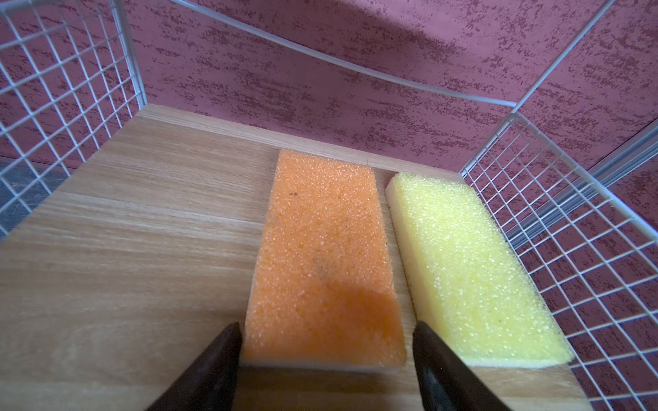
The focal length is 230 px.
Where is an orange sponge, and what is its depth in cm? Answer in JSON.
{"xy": [323, 311], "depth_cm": 9.7}
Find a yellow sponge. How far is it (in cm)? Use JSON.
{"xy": [476, 297], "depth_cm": 12.2}
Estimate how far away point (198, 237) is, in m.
0.125
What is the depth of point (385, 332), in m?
0.098
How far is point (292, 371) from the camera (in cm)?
9.8
